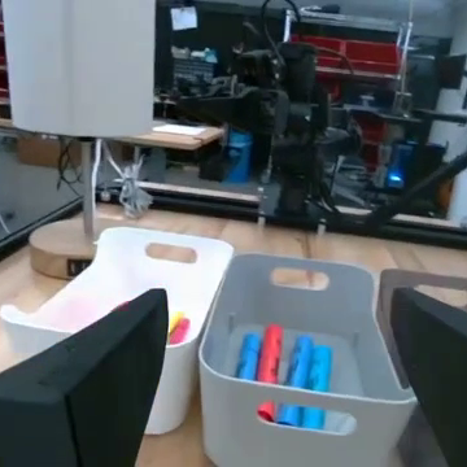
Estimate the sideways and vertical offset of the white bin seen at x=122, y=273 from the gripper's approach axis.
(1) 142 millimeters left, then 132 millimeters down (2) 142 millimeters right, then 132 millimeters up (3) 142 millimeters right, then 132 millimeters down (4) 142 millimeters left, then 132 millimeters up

(1)

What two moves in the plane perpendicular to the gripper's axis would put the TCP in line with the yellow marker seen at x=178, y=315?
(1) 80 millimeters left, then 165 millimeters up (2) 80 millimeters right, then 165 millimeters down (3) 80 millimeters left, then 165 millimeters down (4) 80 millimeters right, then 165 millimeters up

(3)

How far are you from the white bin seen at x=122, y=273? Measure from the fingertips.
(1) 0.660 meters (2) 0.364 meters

(2)

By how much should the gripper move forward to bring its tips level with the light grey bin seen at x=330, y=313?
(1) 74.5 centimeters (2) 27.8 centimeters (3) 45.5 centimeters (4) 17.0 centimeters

(2)

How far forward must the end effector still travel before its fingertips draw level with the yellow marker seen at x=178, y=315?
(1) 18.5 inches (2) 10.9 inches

(2)

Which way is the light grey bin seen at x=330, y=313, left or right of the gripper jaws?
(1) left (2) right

(2)

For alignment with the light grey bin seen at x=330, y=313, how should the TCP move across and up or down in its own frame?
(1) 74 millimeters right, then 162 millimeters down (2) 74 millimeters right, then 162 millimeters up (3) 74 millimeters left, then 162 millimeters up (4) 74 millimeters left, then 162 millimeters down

(1)

